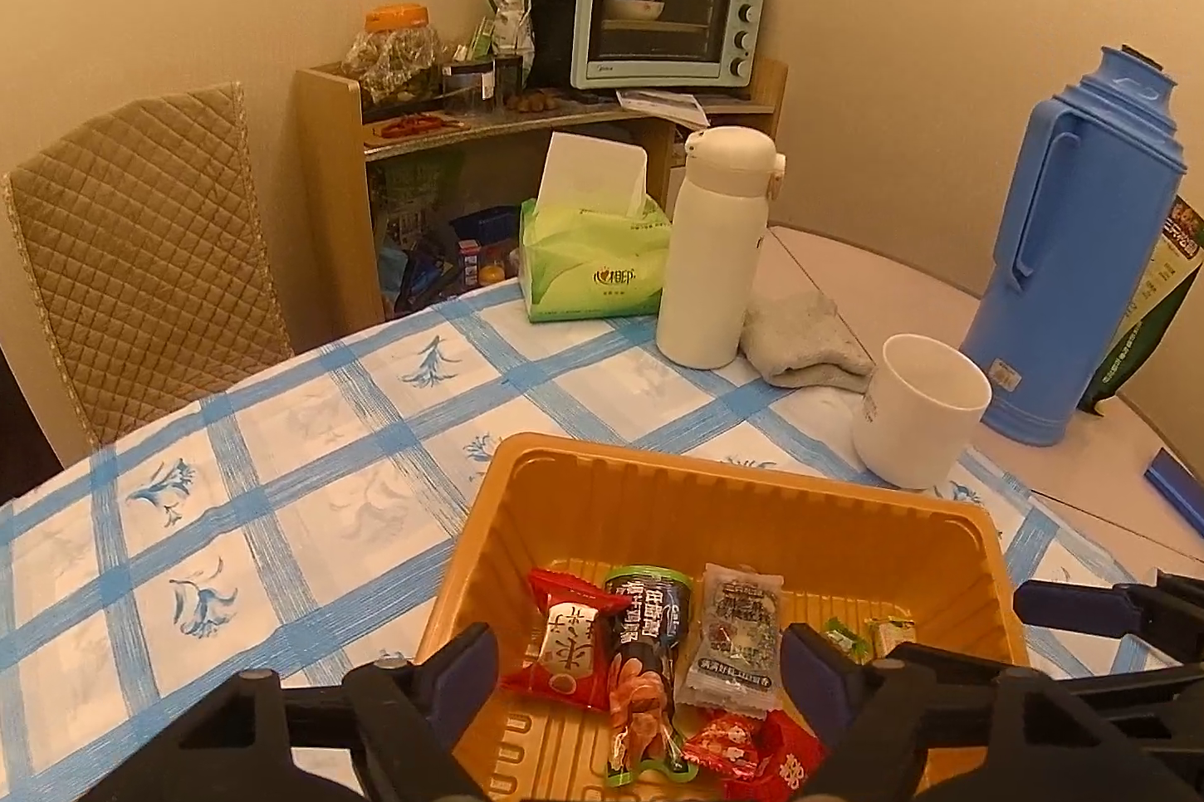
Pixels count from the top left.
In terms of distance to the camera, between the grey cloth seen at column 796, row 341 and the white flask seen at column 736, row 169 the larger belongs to the grey cloth.
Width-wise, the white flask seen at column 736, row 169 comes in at 6.4 centimetres.
